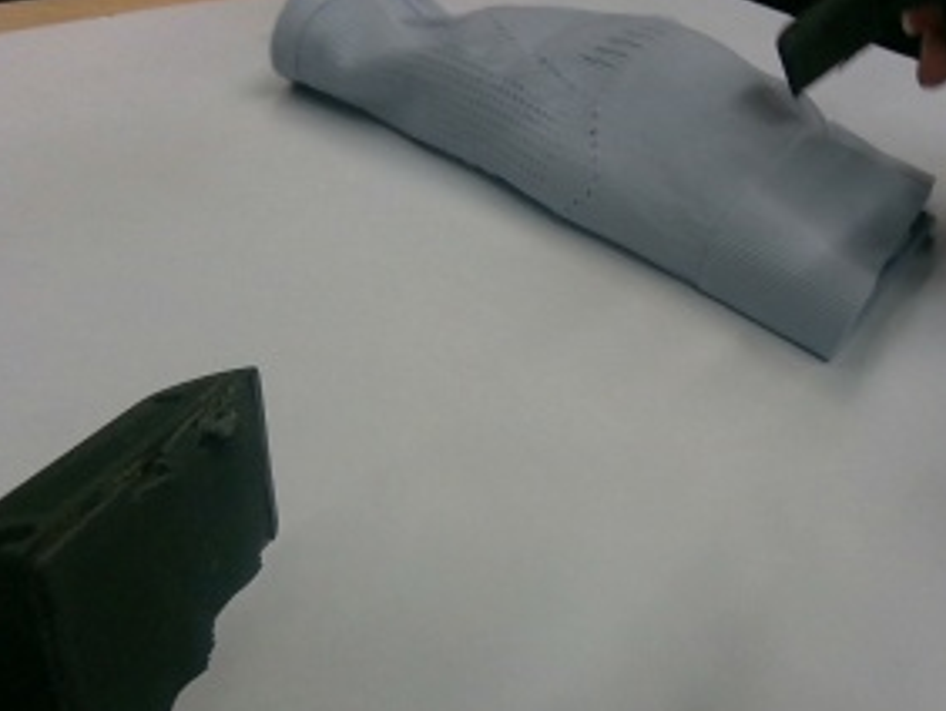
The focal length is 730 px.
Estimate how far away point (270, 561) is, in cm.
16.7
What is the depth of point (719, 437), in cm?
21.5
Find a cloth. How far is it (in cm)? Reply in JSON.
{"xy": [639, 135], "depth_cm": 26.8}
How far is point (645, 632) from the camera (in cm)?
16.7
